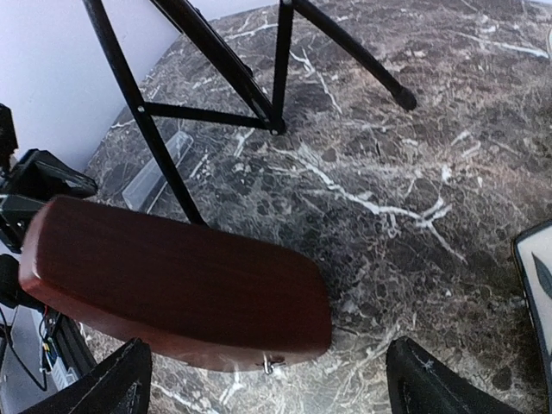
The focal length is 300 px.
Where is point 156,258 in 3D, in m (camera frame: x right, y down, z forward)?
(-0.051, 0.023, 0.128)

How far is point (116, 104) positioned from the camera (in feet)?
2.237

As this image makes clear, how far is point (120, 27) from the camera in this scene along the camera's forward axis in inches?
24.28

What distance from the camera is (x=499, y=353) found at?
144mm

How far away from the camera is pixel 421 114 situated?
0.252 meters

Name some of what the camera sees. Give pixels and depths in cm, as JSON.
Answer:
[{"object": "metronome", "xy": [172, 276], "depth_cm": 13.0}]

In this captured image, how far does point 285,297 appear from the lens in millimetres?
180

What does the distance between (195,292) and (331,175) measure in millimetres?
184

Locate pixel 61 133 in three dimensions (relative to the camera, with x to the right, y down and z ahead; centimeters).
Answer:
(-50.6, -18.3, 58.8)

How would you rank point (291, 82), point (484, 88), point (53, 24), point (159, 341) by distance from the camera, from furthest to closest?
point (53, 24) → point (291, 82) → point (484, 88) → point (159, 341)

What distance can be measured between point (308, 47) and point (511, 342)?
41.8 cm

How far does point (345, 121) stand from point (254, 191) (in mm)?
123

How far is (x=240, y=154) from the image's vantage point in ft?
1.153

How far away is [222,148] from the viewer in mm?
374

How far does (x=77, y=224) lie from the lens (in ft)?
0.341

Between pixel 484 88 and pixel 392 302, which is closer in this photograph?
pixel 392 302

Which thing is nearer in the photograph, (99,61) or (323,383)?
(323,383)

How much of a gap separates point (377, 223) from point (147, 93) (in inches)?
23.17
